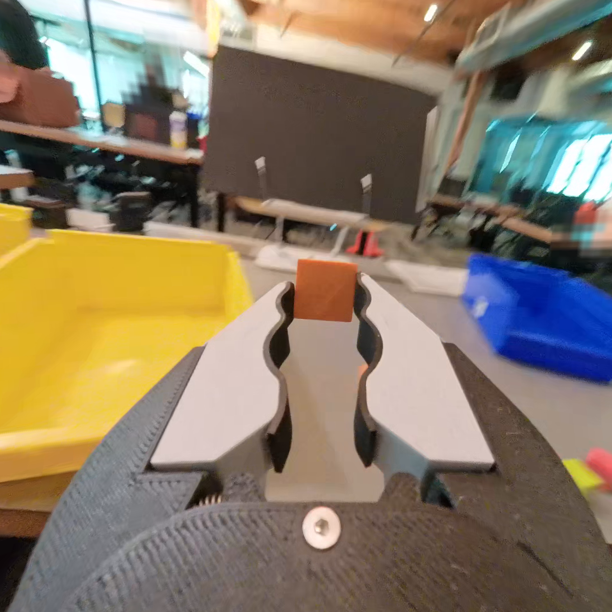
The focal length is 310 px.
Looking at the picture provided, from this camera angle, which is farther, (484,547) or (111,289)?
(111,289)

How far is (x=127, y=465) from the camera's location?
6.5 cm

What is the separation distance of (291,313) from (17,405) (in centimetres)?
30.4

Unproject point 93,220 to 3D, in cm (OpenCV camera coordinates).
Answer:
(-51.5, -20.8, 81.4)

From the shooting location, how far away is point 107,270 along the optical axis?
438 mm

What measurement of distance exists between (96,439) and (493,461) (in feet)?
0.789

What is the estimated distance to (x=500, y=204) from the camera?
4.781 metres

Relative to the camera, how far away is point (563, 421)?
1.210 feet

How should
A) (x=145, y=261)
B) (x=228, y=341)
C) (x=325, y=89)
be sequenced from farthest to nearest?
(x=325, y=89) → (x=145, y=261) → (x=228, y=341)

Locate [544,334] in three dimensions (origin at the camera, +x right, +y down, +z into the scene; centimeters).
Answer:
(48.3, 5.7, 60.1)

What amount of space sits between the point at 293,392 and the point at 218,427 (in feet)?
0.953

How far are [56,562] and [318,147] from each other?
70.0 cm

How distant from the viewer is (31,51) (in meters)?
1.919

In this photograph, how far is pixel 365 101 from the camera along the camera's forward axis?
65.0cm

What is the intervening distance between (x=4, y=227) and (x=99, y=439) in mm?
381

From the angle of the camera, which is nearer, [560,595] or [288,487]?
[560,595]

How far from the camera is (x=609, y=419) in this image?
0.386 metres

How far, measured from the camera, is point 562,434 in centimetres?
34.9

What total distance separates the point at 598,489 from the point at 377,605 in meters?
0.392

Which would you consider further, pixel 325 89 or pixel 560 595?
pixel 325 89

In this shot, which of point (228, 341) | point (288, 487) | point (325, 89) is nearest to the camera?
point (228, 341)

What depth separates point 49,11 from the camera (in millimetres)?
4565

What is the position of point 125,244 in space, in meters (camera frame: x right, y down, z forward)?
(-0.233, -0.080, 0.432)
